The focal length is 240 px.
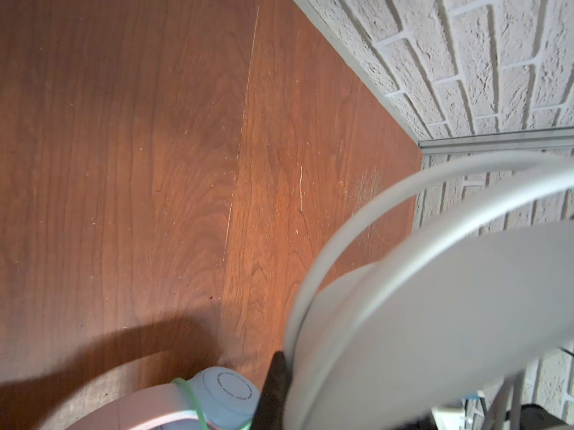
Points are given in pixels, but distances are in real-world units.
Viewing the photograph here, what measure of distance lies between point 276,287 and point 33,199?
22.2cm

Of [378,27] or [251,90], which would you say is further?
[378,27]

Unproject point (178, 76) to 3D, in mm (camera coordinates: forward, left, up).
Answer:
(192, 84, 100)

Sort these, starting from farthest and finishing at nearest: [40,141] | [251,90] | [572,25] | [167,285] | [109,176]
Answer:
[572,25] → [251,90] → [167,285] → [109,176] → [40,141]

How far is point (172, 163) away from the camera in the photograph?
19.5 cm

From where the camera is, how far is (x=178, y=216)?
0.202 metres

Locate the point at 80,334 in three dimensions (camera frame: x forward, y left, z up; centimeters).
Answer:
(16.2, 13.7, -7.5)

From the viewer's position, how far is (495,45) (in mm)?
343

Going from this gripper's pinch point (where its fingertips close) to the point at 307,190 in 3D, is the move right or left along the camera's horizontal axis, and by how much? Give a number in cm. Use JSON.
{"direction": "right", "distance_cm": 2.6}

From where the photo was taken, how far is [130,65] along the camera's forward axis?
17.0cm

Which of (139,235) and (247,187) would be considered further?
(247,187)

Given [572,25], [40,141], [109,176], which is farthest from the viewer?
[572,25]

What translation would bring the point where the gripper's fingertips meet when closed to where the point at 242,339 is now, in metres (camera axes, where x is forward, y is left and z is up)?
(0.172, 0.050, -0.075)

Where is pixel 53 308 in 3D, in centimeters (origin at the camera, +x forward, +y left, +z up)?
(15.2, 14.4, -5.5)

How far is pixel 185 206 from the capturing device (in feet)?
0.672

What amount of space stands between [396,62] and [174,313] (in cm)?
46.0

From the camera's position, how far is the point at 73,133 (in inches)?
5.97

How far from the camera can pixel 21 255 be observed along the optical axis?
14.0 cm

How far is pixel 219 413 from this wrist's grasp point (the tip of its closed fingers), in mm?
126

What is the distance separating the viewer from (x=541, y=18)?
294 mm

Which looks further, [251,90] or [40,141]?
[251,90]

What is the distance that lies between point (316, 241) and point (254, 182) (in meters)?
0.136

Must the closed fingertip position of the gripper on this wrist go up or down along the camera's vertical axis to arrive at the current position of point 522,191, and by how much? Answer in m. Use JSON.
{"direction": "up", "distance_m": 0.058}

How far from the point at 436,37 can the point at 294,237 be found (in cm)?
33.2

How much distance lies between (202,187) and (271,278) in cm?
13.0

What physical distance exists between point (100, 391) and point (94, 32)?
0.735 ft

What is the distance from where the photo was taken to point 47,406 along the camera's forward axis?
15.3cm
